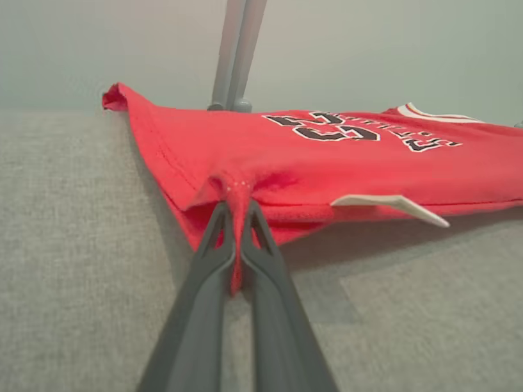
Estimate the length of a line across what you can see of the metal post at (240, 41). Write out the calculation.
Real size ≈ 6.5 cm
Edge pixels: (221, 38), (256, 44)
Size in pixels = √((256 - 221)² + (44 - 38)²) = 36 px
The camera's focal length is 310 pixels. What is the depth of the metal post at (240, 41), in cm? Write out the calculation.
Distance = focal length · real size / size in pixels = 310 · 6.5 / 36 = 56.0 cm
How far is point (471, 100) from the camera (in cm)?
83.3
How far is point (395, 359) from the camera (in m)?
0.128
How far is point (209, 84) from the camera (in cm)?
57.5
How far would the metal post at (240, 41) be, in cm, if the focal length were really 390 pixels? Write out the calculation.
Distance = focal length · real size / size in pixels = 390 · 6.5 / 36 = 70.4 cm
